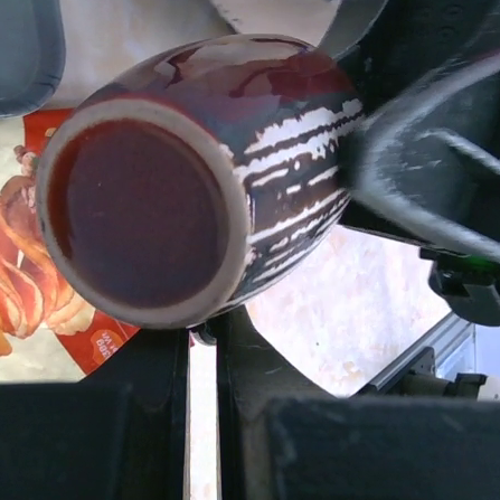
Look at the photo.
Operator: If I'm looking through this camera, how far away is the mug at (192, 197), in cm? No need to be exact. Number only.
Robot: 9
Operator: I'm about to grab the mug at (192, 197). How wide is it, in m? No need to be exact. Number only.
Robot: 0.05
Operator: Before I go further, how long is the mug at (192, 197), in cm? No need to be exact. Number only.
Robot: 8
